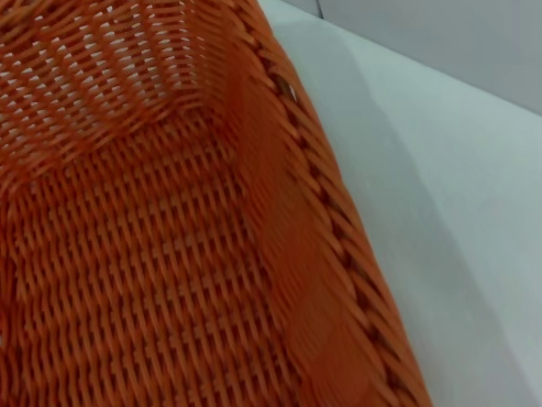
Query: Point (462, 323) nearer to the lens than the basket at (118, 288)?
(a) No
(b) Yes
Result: b
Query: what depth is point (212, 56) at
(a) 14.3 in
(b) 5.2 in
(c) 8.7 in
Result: a
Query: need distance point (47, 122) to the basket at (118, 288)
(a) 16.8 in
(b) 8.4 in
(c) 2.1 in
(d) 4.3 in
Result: d
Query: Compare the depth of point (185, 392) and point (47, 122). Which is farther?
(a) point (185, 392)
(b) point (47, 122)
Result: b
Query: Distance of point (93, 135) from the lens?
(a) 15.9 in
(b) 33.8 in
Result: a
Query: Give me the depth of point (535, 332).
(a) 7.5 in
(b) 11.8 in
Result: b
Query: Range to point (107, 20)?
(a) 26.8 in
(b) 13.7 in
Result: b
